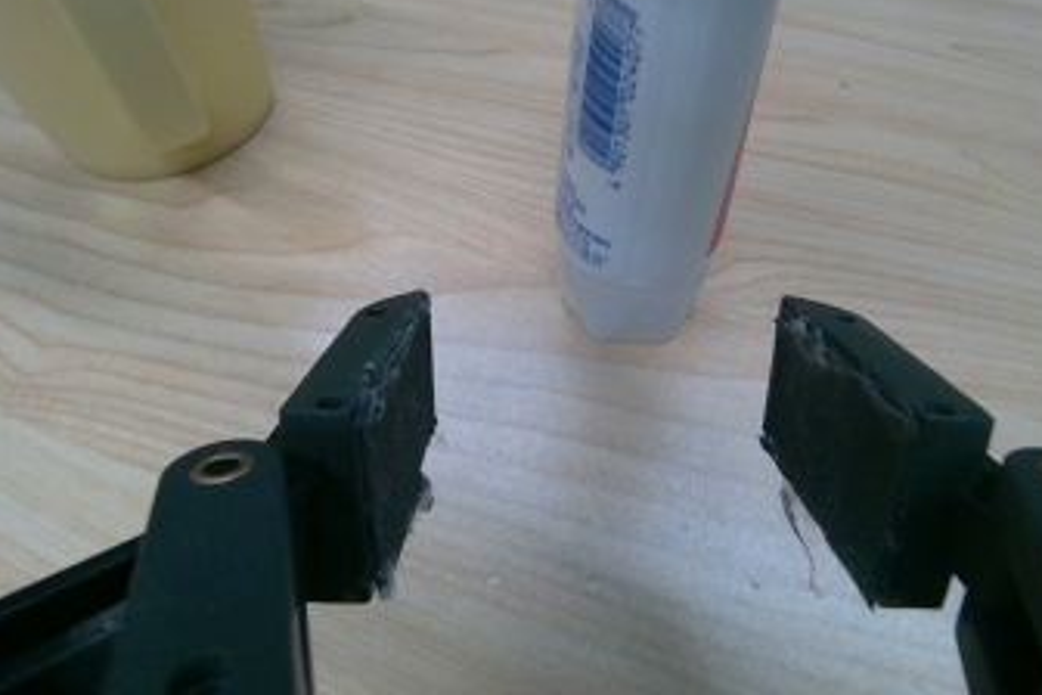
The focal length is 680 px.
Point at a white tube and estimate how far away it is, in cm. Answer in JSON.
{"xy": [659, 138], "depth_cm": 11.9}
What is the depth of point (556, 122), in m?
0.224
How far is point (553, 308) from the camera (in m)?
0.180
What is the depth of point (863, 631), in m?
0.134
